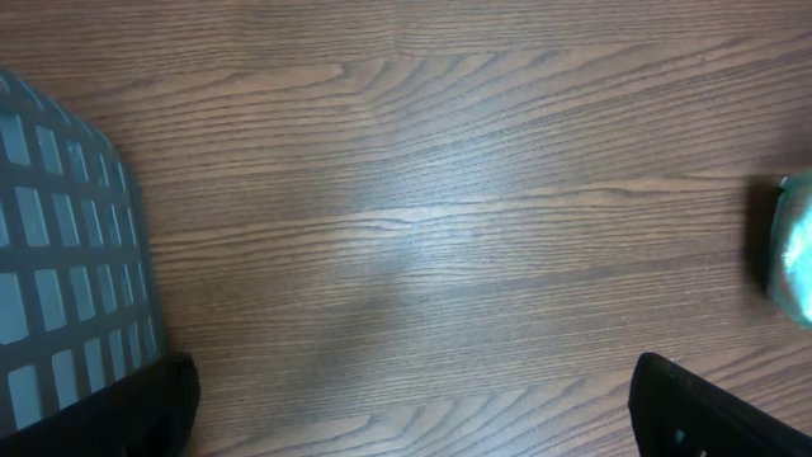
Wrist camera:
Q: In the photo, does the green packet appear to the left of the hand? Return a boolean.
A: false
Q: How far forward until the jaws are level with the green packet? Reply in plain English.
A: 23.0 cm ahead.
